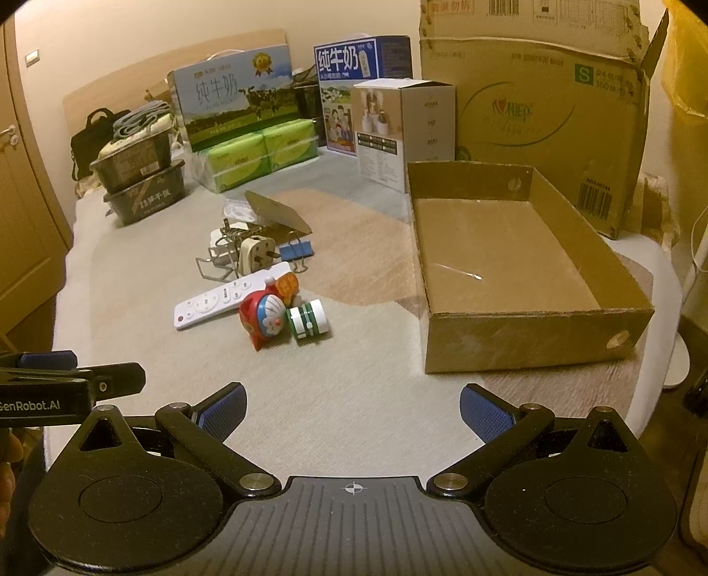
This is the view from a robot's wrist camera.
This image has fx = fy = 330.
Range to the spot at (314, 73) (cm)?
approx. 137.4 cm
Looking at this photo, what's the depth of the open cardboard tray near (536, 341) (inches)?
approx. 9.0 in
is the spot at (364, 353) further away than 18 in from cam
no
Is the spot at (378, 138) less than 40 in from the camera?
yes
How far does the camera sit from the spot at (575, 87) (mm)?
approx. 303 mm
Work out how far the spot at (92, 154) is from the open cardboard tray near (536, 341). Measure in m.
approx. 1.737 m
